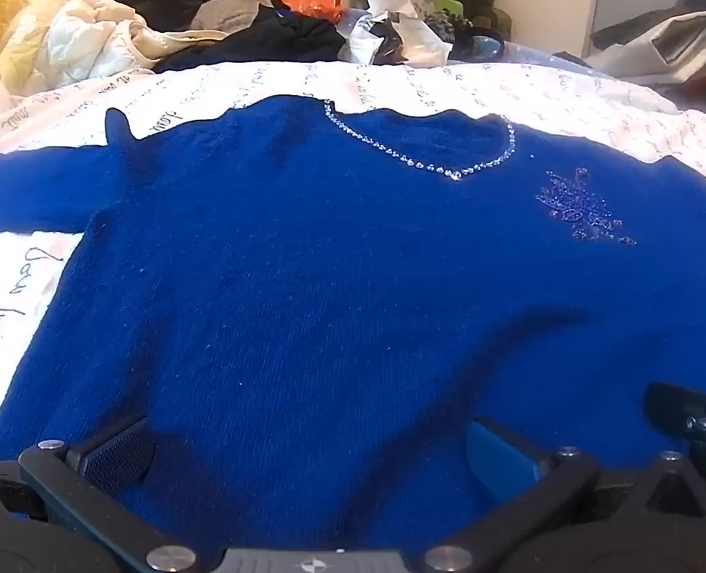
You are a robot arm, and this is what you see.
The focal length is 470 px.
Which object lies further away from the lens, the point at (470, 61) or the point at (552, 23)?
the point at (552, 23)
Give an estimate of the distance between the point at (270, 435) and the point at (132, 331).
7.3 cm
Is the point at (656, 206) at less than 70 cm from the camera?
yes
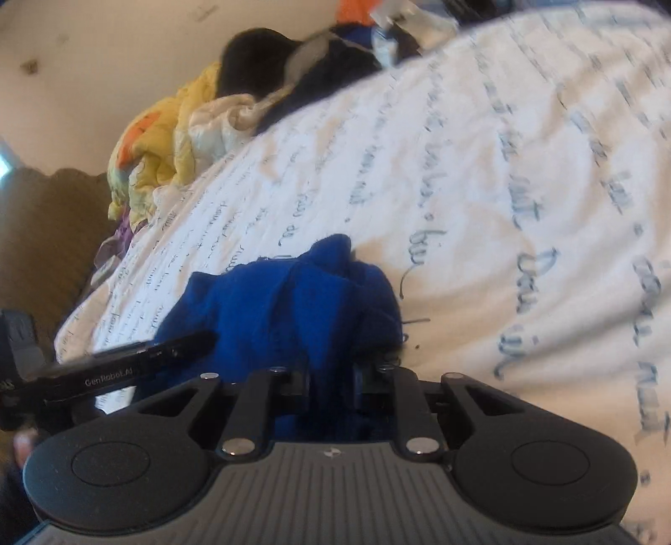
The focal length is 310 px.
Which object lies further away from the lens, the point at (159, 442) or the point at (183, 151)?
the point at (183, 151)
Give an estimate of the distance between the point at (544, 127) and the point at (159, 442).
26.4 cm
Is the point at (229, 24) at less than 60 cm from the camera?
no
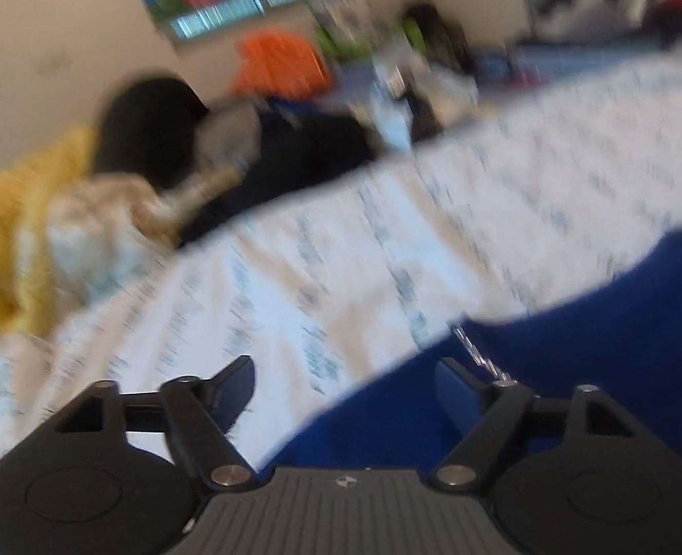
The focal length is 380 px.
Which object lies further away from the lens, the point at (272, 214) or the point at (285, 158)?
the point at (285, 158)
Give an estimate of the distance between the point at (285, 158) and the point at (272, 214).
10.4 cm
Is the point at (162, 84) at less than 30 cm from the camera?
no
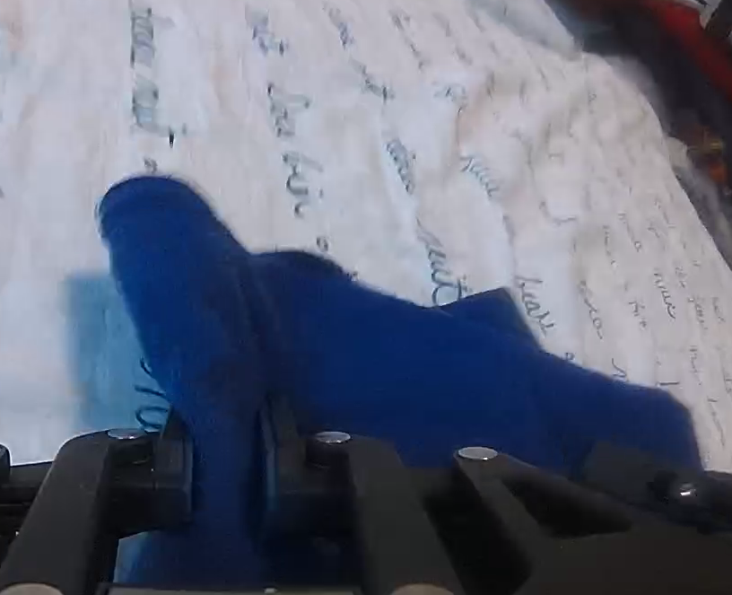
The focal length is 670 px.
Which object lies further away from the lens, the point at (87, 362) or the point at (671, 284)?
the point at (671, 284)
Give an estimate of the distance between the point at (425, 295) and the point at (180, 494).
18.0 cm
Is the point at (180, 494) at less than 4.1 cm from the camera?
no
